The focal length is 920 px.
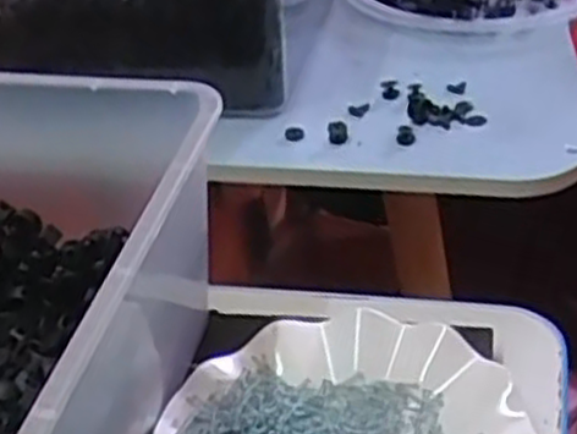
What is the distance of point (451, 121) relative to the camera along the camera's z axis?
0.623 metres

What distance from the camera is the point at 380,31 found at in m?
0.756

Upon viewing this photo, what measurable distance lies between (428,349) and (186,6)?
0.274 meters

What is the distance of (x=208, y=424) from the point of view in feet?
1.523

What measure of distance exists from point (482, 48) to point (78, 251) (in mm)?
351

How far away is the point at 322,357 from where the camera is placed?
50.5 centimetres

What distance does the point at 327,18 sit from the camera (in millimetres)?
776

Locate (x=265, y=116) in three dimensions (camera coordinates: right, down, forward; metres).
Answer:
(-0.015, -0.069, 0.654)

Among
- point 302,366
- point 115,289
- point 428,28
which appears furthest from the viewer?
point 428,28

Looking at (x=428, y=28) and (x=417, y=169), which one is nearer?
(x=417, y=169)

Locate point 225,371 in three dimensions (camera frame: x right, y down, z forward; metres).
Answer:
(-0.034, 0.084, 0.503)

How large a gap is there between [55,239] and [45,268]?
1.8 centimetres

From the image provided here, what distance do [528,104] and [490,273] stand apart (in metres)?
0.269

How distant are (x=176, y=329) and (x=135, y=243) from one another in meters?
0.155

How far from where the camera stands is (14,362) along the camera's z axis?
0.518m

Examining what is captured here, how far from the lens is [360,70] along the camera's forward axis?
70.2 centimetres

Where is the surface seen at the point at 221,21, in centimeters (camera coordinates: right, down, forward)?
(-4.2, -12.6, 62.2)

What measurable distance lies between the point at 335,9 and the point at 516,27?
0.154 m

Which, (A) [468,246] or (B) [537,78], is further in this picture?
(A) [468,246]

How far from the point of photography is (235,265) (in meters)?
1.646

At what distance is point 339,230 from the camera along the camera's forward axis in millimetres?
1326

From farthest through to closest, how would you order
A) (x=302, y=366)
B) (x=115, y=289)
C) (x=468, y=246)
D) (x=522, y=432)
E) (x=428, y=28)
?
(x=468, y=246)
(x=428, y=28)
(x=302, y=366)
(x=522, y=432)
(x=115, y=289)

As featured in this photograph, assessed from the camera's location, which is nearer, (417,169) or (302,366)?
(302,366)
